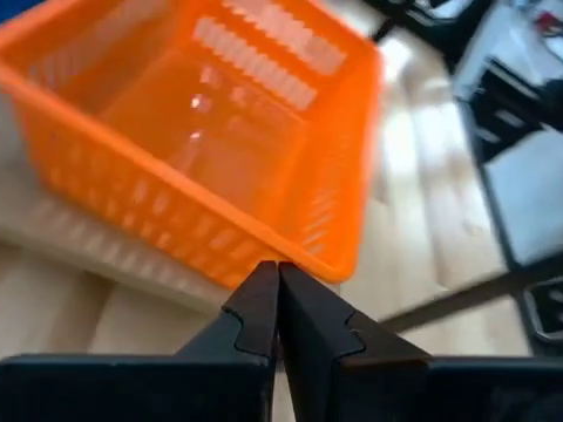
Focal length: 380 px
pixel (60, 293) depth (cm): 16
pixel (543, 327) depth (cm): 33
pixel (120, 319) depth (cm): 17
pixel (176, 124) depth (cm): 21
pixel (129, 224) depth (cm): 14
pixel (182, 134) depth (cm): 21
